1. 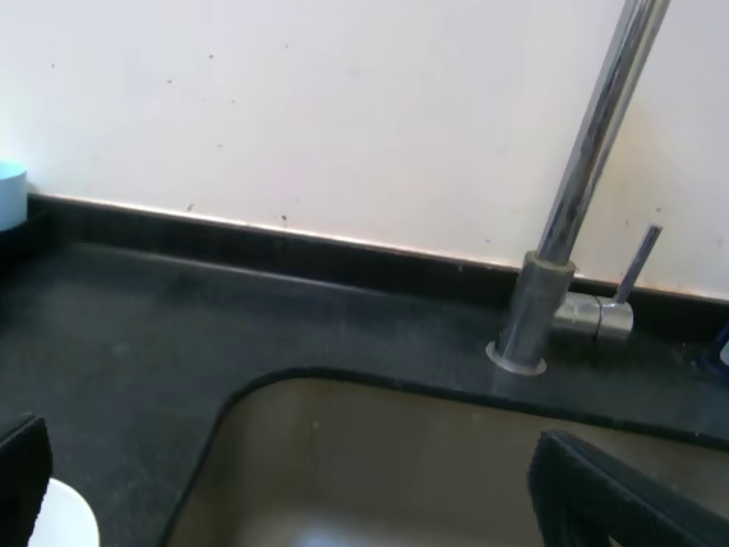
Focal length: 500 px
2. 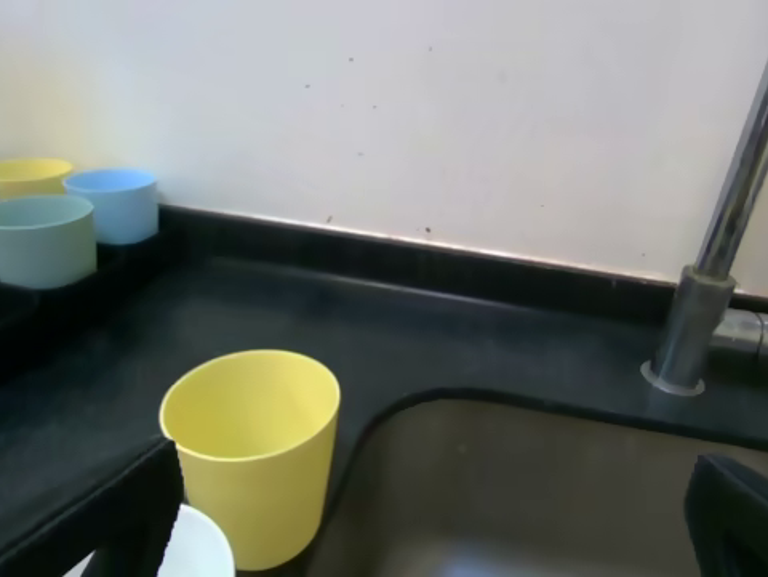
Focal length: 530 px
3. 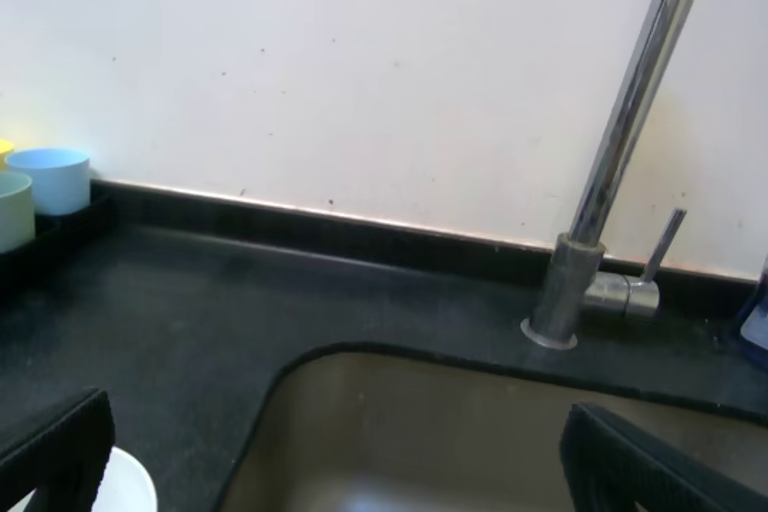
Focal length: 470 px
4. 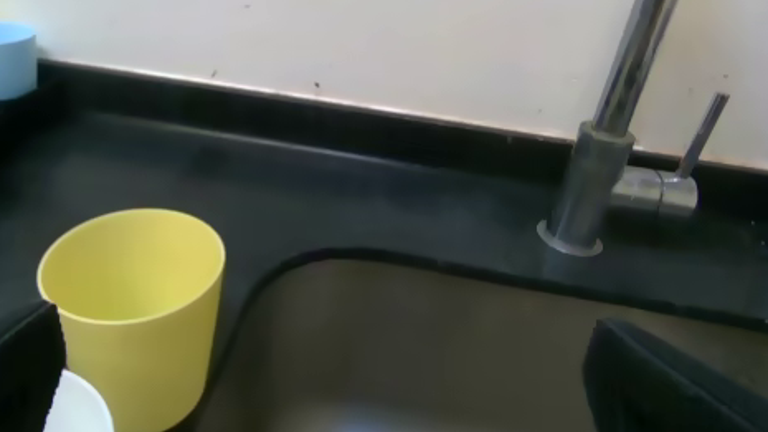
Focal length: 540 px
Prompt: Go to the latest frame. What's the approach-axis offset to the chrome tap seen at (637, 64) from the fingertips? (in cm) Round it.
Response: 27 cm

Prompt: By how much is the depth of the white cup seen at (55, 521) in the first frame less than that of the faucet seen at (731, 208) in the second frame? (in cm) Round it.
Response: 11 cm

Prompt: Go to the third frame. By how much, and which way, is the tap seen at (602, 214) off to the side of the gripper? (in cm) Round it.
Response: 20 cm right

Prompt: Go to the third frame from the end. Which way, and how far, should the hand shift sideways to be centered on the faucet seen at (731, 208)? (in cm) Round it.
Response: 19 cm right

